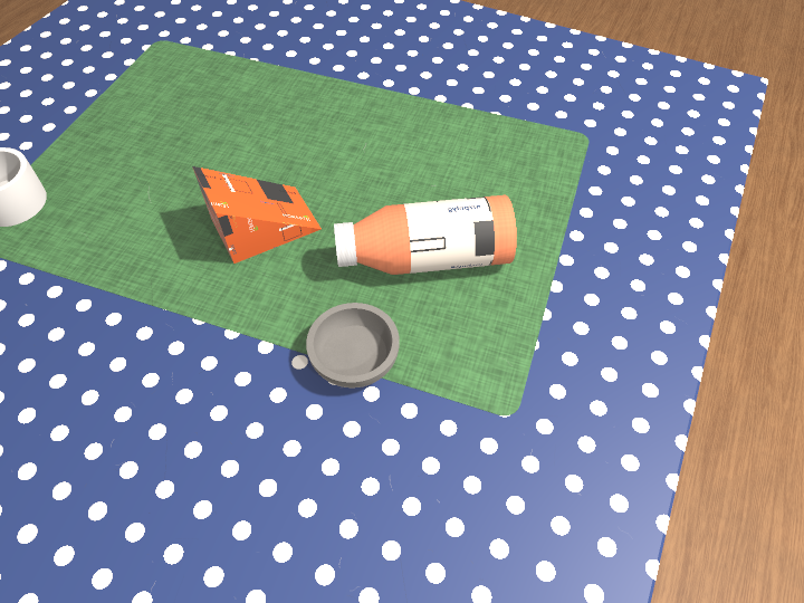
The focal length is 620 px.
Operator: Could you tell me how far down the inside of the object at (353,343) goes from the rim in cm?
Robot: Approximately 1.4 centimetres.
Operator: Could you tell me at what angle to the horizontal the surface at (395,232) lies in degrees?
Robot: Approximately 30°.
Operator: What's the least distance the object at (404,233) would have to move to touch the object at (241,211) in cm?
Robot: Approximately 3.1 centimetres.
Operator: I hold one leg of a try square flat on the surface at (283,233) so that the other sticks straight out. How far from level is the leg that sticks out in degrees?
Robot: Approximately 0°.
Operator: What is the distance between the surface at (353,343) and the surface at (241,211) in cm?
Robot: Approximately 12.0 centimetres.
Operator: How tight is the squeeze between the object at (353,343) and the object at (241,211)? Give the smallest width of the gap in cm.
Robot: Approximately 8.2 centimetres.
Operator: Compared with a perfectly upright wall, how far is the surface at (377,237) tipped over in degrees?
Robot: Approximately 50°.
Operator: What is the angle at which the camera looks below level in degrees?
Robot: Approximately 55°.
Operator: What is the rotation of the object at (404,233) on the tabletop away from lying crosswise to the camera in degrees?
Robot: Approximately 7°.
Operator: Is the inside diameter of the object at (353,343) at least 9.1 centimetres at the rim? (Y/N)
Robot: N.
